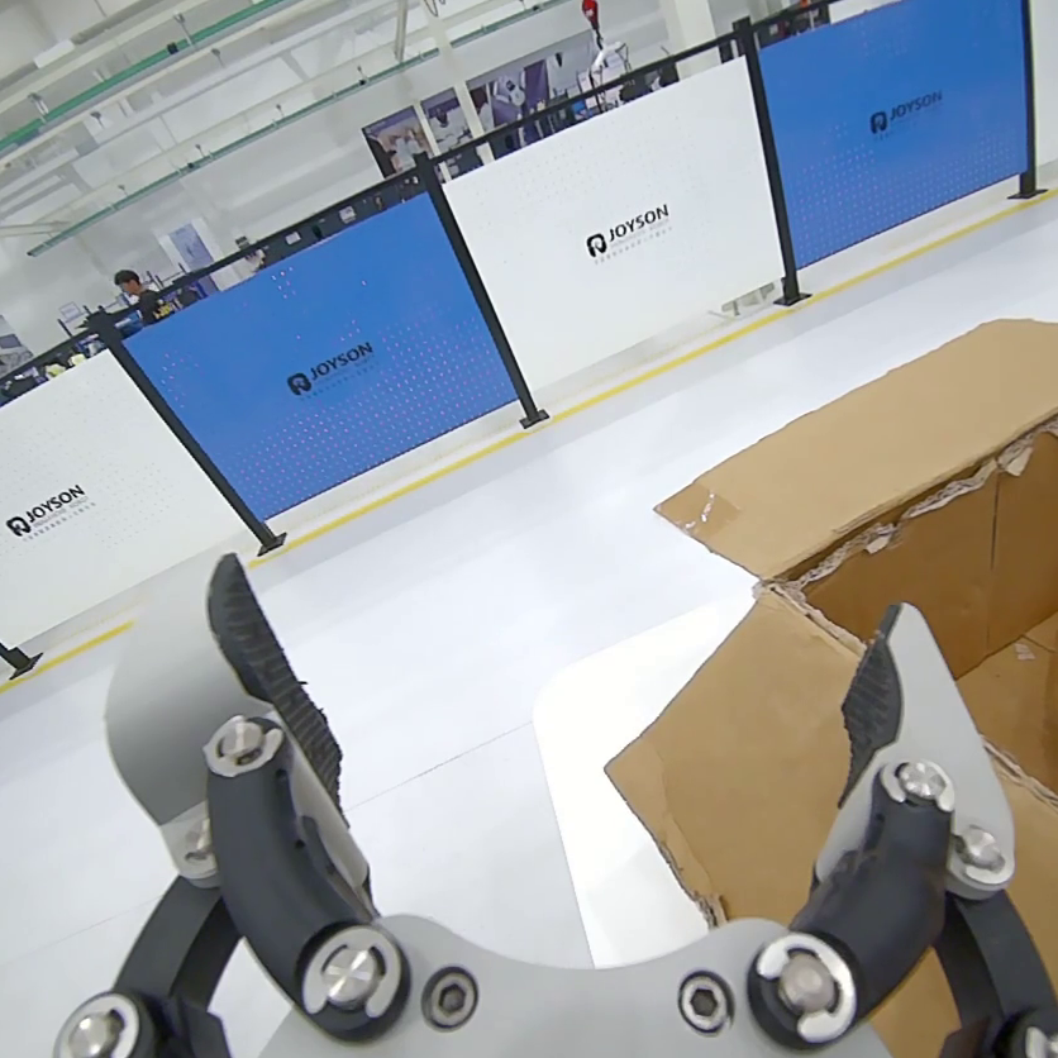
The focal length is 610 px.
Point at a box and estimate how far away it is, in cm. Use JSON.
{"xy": [975, 501], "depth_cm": 34.8}
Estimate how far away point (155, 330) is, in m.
2.397
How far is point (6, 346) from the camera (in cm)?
754.4
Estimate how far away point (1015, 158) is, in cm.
283.8
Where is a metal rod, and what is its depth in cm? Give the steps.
Position in the image: (743, 28)
Opposite edges: (738, 19), (793, 302)
Size in the image = sqrt((793 - 738)^2 + (302 - 19)^2) = 288 px
Actual size ≈ 115.9 cm
Distance = focal length * actual size / size in the image = 610 * 115.9 / 288 = 245.5 cm
